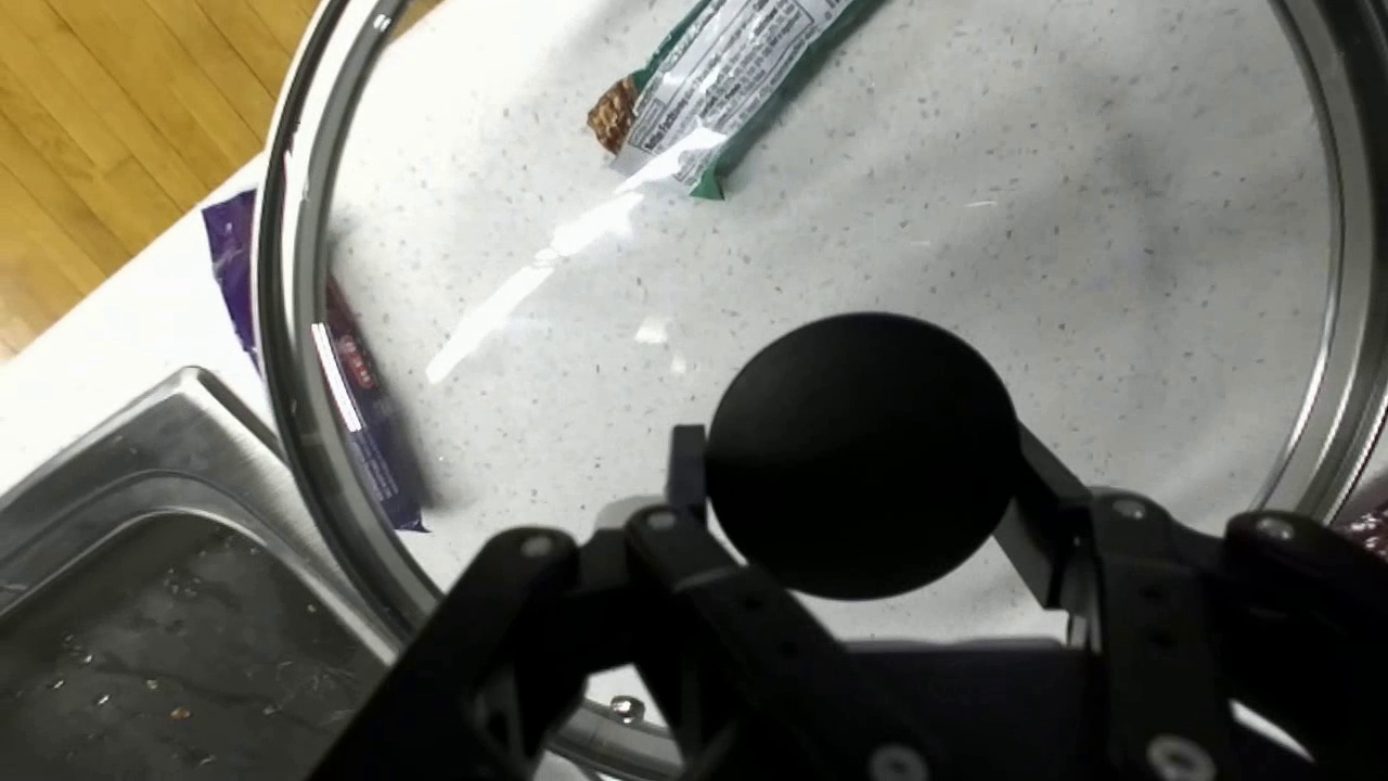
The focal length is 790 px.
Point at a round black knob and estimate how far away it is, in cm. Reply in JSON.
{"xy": [864, 451], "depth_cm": 14.4}
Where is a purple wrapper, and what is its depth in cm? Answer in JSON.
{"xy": [359, 394], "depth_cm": 30.8}
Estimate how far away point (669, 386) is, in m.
0.317
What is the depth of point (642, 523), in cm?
12.0
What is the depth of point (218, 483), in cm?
34.3
